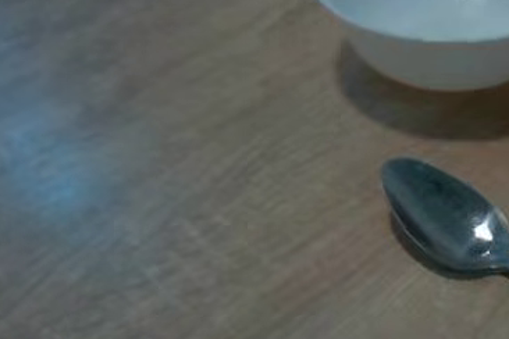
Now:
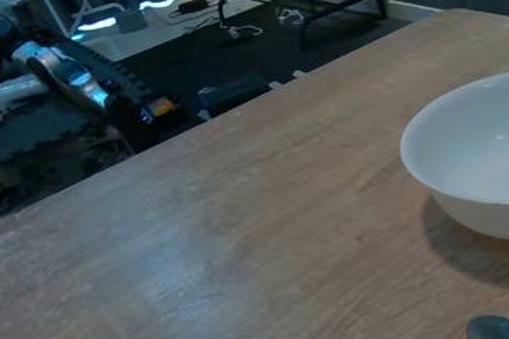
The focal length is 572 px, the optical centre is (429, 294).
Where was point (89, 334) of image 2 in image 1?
out of view
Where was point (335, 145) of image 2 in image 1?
out of view
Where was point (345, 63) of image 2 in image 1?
out of view
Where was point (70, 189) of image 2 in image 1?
out of view
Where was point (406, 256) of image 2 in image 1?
[316, 103]
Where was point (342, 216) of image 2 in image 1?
[243, 58]
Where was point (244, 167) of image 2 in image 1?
out of view
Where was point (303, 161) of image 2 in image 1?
out of view
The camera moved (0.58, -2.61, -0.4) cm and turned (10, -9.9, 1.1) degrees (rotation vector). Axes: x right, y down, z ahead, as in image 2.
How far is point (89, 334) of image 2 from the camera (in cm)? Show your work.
In image 1: out of view, so can't triangulate
Estimated depth ≈ 33.9 cm
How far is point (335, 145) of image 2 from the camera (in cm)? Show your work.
In image 1: out of view, so can't triangulate
Estimated depth ≈ 45.8 cm
